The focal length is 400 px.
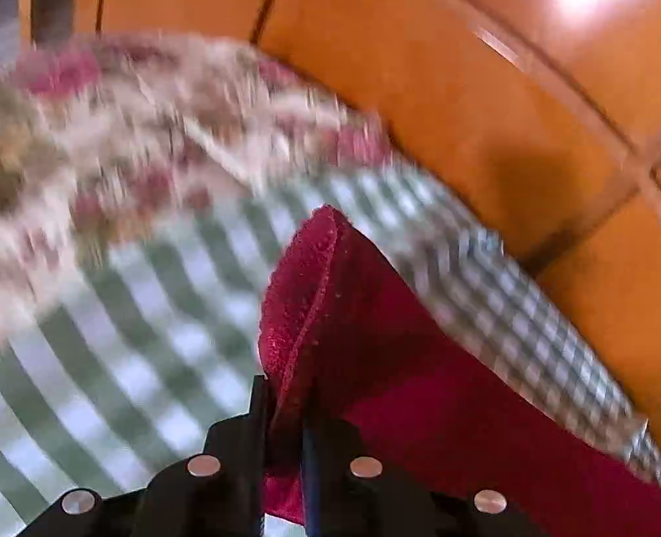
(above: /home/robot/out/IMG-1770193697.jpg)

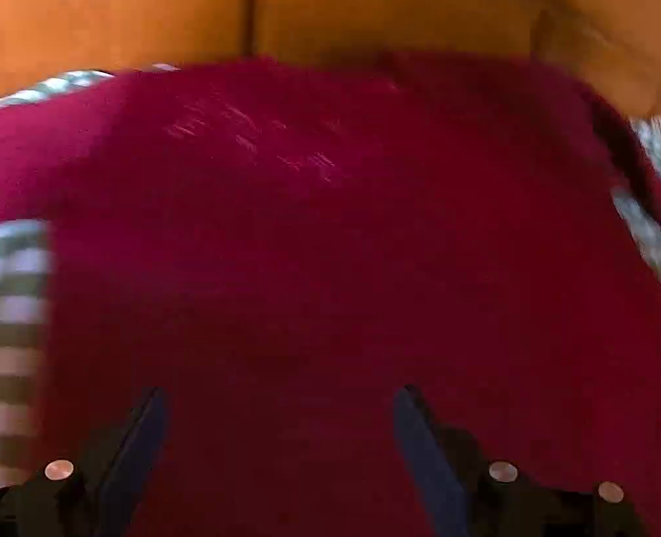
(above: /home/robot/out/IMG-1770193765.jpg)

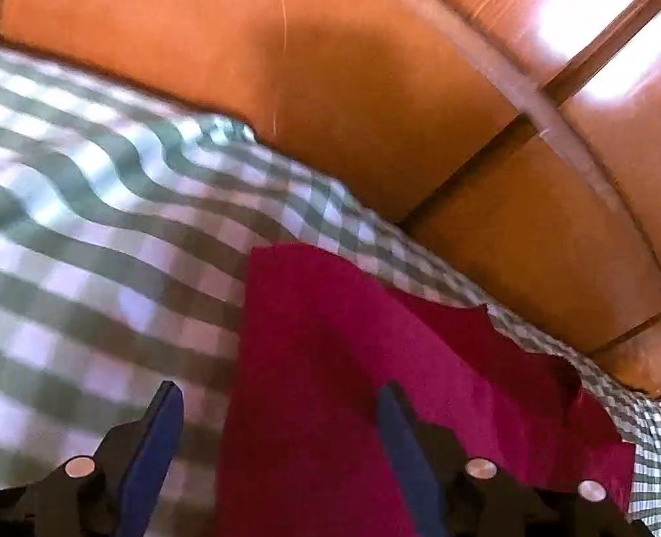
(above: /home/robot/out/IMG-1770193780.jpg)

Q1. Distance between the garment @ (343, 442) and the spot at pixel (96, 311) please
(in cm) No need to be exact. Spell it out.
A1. Ten centimetres.

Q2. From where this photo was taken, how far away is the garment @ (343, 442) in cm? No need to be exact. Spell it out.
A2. Fourteen centimetres.

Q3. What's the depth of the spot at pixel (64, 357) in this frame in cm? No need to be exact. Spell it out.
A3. Eleven centimetres.

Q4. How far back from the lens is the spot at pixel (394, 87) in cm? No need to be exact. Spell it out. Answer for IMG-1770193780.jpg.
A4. Twenty-seven centimetres.

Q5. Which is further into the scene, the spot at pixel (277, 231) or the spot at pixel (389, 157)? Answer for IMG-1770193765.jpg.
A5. The spot at pixel (389, 157).

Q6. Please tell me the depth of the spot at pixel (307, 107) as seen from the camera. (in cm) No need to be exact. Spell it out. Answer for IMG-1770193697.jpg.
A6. Thirty-one centimetres.

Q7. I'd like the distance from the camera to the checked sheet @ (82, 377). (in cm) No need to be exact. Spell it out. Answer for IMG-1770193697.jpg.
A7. Thirteen centimetres.

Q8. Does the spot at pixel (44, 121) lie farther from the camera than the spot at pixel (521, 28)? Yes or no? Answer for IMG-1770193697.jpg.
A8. No.

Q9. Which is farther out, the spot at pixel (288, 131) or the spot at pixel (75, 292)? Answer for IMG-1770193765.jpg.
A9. The spot at pixel (288, 131).

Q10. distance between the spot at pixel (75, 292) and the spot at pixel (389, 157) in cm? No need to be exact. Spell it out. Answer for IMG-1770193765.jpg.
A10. Twenty-one centimetres.

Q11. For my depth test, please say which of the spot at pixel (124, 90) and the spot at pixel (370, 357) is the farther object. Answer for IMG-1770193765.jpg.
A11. The spot at pixel (124, 90).

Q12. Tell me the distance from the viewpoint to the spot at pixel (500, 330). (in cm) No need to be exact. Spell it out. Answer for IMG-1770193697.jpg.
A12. Twenty-eight centimetres.

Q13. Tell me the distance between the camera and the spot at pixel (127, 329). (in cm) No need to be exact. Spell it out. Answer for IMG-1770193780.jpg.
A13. Thirteen centimetres.

